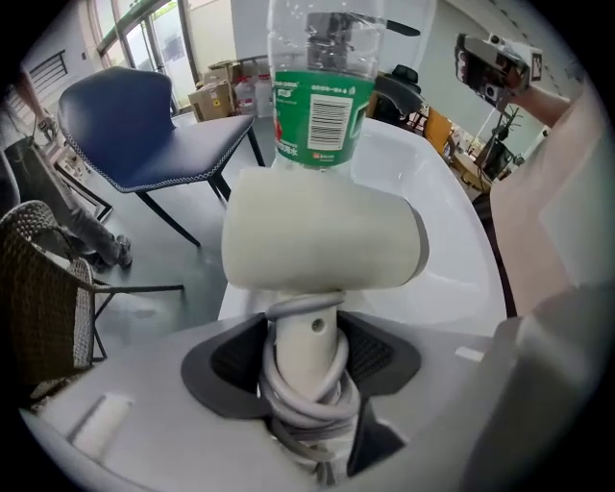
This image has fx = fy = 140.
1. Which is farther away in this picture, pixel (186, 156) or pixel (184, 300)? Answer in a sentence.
In terms of distance to the camera, between pixel (186, 156) and pixel (184, 300) the larger belongs to pixel (184, 300).
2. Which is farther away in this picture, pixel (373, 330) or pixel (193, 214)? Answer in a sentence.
In terms of distance to the camera, between pixel (373, 330) and pixel (193, 214) the larger belongs to pixel (193, 214).
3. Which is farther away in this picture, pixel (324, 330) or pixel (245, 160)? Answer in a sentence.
In terms of distance to the camera, between pixel (324, 330) and pixel (245, 160) the larger belongs to pixel (245, 160).
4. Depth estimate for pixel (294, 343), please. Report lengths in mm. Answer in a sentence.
Relative to the camera, pixel (294, 343) sits at a depth of 70 millimetres.
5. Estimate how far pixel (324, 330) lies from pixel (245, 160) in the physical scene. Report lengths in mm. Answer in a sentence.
The actual distance between pixel (245, 160) and pixel (324, 330) is close to 1595 millimetres.
